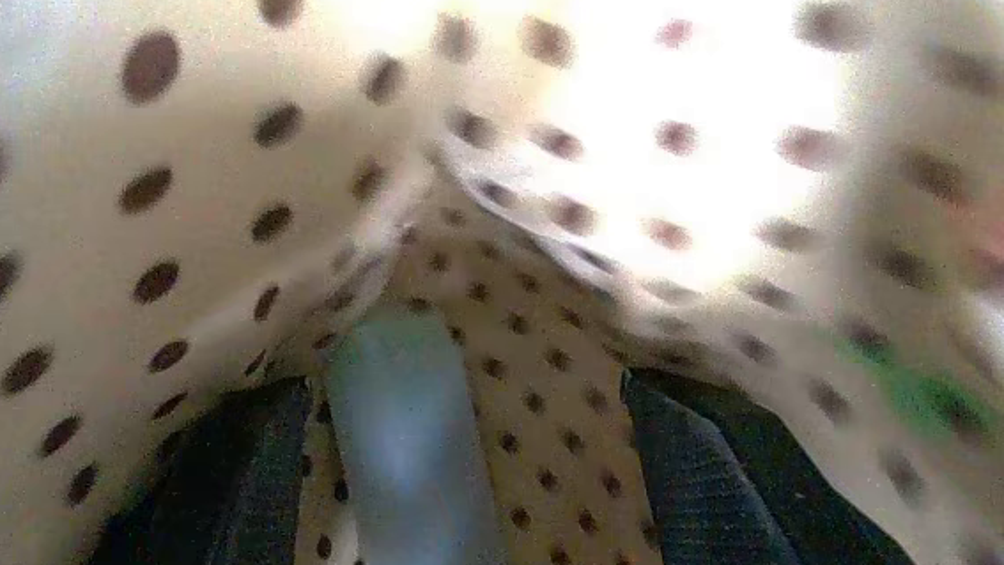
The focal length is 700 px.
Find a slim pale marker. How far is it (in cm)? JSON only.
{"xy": [422, 530], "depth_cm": 11.4}
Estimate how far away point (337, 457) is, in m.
0.120
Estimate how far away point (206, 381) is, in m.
0.079
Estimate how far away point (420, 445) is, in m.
0.113
